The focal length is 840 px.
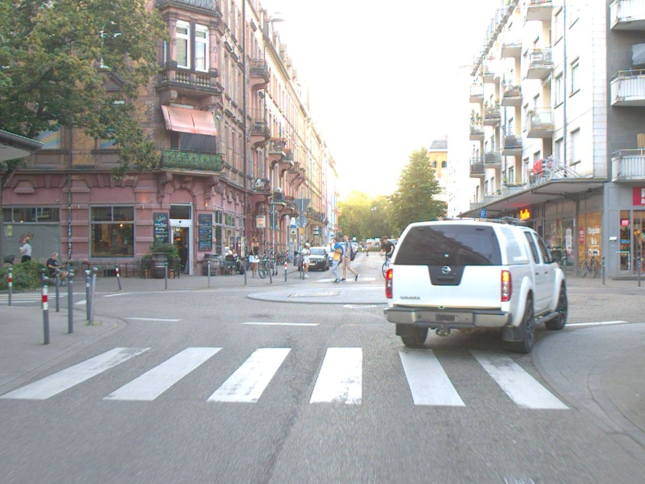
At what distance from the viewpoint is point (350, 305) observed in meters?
19.5

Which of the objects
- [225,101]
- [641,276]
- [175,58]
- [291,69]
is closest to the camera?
[641,276]

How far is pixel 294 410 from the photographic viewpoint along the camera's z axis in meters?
7.67

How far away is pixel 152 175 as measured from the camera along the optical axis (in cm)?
3750

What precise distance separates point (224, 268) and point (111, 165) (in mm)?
7475

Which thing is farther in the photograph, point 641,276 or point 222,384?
point 641,276

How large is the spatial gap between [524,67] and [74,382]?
1604 inches

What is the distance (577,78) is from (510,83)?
16.3 m

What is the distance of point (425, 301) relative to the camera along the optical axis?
35.9ft

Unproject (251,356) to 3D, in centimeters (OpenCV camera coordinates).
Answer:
(-92, 143, 1115)

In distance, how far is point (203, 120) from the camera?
3858 centimetres

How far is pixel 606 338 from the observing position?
12890 millimetres

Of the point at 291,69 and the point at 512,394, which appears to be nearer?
the point at 512,394

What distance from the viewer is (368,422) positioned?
7168mm

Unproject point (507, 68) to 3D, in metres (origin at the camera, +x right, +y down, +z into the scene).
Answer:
(10.37, -9.25, 46.49)

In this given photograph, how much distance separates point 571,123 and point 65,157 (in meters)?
21.9

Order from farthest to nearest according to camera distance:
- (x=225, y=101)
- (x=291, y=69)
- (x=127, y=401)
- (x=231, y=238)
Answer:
(x=291, y=69)
(x=231, y=238)
(x=225, y=101)
(x=127, y=401)

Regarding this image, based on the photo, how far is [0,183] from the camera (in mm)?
32662

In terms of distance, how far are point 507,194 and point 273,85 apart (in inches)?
981

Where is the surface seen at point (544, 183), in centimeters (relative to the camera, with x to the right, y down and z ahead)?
(880, -223, 3293)

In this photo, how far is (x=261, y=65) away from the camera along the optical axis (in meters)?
52.2

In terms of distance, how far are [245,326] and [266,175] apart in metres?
44.9
